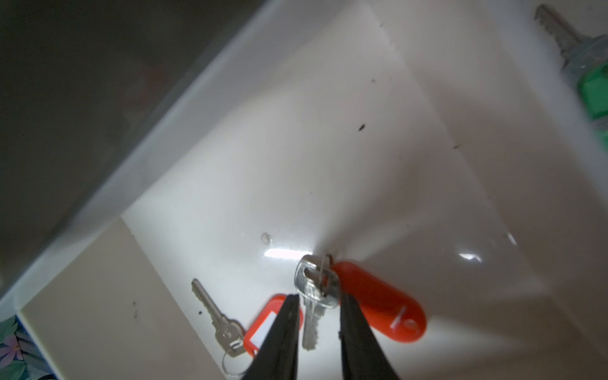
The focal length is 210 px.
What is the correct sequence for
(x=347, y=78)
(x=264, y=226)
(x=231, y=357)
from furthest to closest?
1. (x=231, y=357)
2. (x=264, y=226)
3. (x=347, y=78)

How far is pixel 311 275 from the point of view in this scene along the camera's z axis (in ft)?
0.362

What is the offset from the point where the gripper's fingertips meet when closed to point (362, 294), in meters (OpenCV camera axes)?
(0.024, 0.001, 0.012)

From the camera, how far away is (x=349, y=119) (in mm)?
96

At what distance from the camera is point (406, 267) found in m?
0.100

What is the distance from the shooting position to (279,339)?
68 millimetres

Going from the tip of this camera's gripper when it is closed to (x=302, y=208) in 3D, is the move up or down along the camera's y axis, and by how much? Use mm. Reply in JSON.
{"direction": "up", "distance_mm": 40}

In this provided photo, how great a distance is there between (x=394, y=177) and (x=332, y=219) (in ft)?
0.113

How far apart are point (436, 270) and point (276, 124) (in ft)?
0.323

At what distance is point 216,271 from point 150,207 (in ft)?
0.192

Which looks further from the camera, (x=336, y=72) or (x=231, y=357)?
(x=231, y=357)

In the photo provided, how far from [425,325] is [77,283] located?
175 millimetres

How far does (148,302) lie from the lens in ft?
0.416

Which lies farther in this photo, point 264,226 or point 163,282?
point 163,282

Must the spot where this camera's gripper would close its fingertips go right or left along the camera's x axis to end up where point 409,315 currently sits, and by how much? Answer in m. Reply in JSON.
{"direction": "right", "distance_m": 0.046}

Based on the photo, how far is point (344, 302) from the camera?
0.284ft

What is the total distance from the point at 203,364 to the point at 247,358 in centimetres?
2.8

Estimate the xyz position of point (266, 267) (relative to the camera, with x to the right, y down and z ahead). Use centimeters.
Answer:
(-2.6, 4.3, 11.8)

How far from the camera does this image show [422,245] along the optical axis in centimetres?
9.8

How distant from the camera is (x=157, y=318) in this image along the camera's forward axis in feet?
0.416

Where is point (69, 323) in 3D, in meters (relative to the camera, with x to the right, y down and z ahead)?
(-0.116, 0.061, 0.101)

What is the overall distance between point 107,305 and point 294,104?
140 mm

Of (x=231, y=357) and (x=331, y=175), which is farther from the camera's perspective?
(x=231, y=357)

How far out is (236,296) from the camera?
12.9 cm

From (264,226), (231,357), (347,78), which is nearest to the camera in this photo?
(347,78)

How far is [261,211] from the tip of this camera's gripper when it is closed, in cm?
5.1

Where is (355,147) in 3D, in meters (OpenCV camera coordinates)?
(0.019, -0.016, 0.097)
